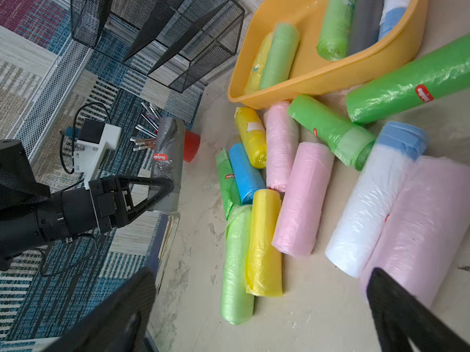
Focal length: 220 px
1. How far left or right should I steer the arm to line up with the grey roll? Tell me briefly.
Should be 14.8 centimeters to the left.
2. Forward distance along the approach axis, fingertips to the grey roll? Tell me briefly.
25.0 centimeters more.
